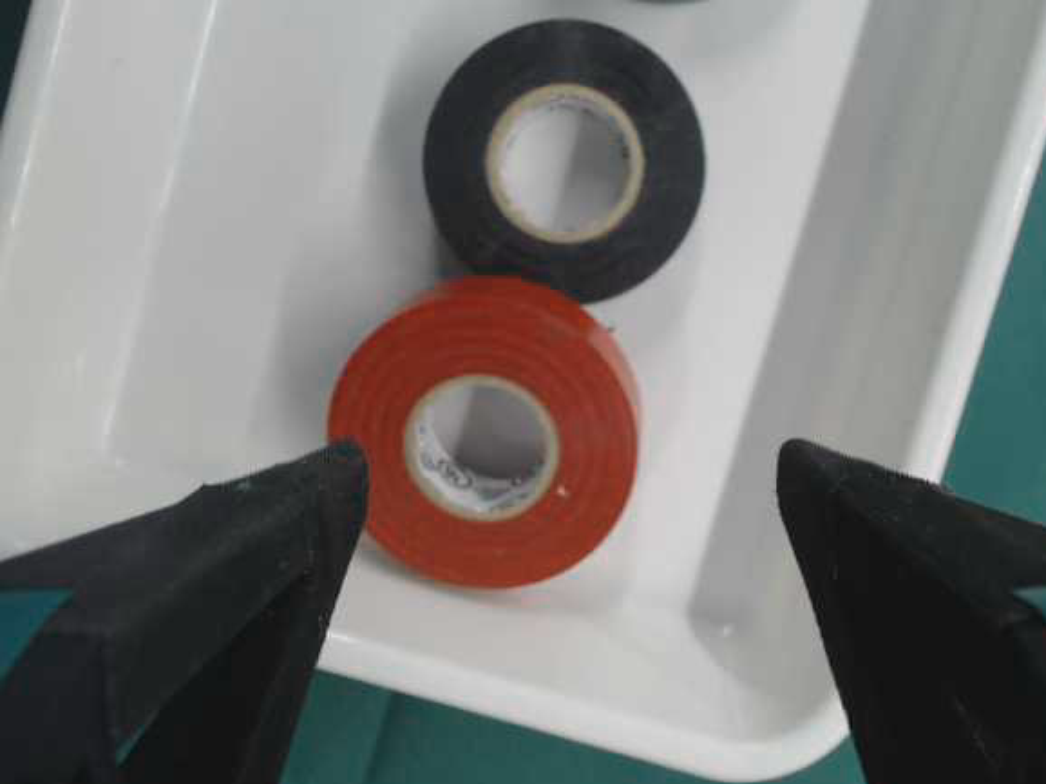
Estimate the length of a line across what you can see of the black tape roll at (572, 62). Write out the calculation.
Actual size: about 6.6 cm
Opposite edges: (431, 117), (699, 194)
Size in the image = sqrt((699 - 431)^2 + (194 - 117)^2) = 279 px
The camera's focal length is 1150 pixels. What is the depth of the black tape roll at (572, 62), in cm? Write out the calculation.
Distance = focal length * actual size / size in the image = 1150 * 6.6 / 279 = 27.2 cm
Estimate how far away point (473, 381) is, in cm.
26.7
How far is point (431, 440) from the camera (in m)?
0.288
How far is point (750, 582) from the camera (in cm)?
29.9
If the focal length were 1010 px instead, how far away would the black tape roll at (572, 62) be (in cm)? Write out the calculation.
Distance = focal length * actual size / size in the image = 1010 * 6.6 / 279 = 23.9 cm
